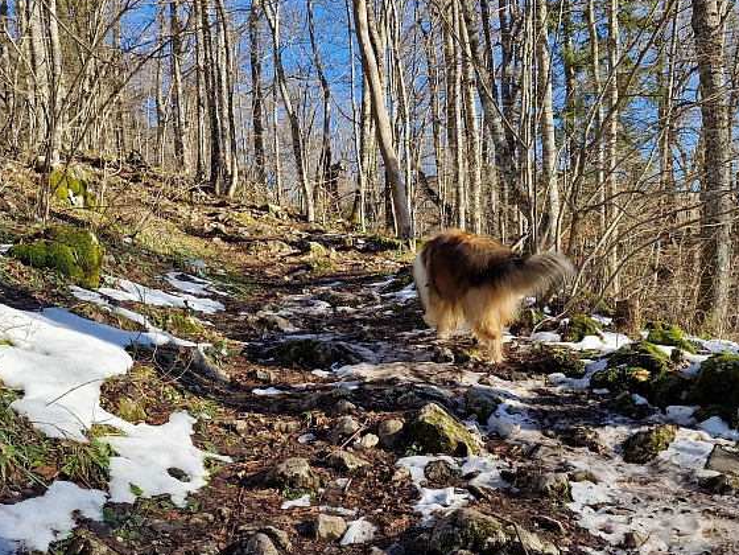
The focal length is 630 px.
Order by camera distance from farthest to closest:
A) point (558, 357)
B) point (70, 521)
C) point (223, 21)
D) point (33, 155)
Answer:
point (223, 21) → point (33, 155) → point (558, 357) → point (70, 521)

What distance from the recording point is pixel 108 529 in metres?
3.06

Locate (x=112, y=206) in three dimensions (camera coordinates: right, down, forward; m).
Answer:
(-4.21, -1.12, 10.80)

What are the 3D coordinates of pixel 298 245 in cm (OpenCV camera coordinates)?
(-148, -65, 1370)

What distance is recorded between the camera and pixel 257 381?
213 inches

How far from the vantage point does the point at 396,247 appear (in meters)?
13.3

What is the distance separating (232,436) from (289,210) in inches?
564

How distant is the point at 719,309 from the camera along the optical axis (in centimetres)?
780

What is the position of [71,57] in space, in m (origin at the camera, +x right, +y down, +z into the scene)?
(-9.37, -6.87, 21.21)

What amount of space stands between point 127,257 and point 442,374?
4.84m

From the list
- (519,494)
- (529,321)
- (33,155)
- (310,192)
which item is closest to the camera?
(519,494)

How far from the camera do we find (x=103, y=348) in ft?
15.6

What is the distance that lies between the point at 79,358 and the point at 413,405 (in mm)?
2357

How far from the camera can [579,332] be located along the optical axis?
6.34 m

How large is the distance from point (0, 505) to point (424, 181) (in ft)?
71.5

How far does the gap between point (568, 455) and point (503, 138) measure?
17.5 feet

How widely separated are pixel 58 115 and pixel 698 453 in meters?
6.97

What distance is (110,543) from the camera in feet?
9.72

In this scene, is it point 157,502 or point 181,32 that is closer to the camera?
point 157,502

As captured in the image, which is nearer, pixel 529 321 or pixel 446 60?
pixel 529 321

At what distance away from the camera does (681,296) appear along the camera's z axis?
937 centimetres

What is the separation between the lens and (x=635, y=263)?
27.7ft

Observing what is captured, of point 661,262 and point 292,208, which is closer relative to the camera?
point 661,262
